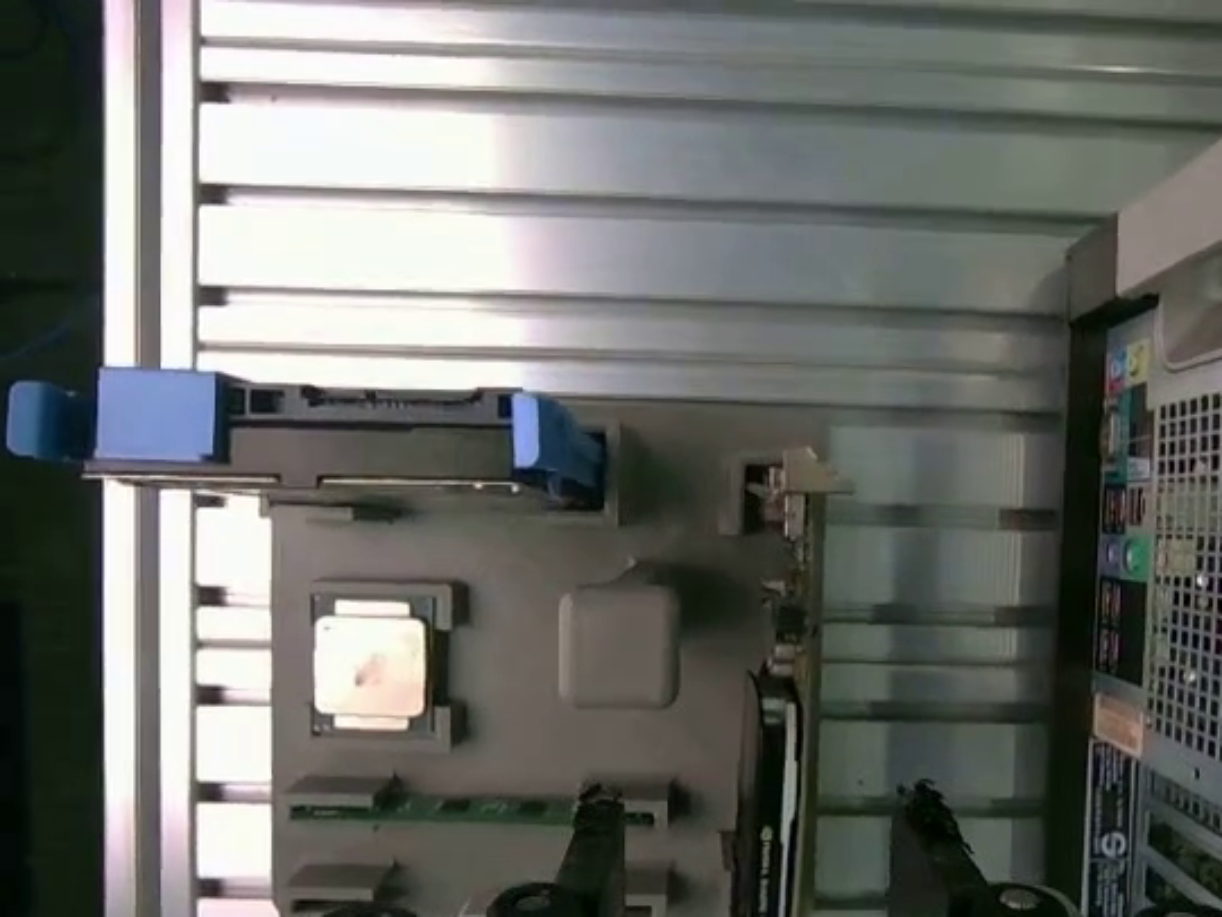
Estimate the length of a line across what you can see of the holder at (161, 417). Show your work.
Real size ≈ 2.5 cm
Opposite edges: (309, 498), (317, 388)
Apparent size = √((317 - 309)² + (498 - 388)²) = 110 px
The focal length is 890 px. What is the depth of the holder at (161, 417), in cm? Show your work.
Depth = focal length · real size / apparent size = 890 · 2.5 / 110 = 20.2 cm
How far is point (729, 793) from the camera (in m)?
0.356
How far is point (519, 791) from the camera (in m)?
0.353
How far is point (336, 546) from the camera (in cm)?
34.8
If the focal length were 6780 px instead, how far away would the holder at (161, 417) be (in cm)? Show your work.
Depth = focal length · real size / apparent size = 6780 · 2.5 / 110 = 154.1 cm
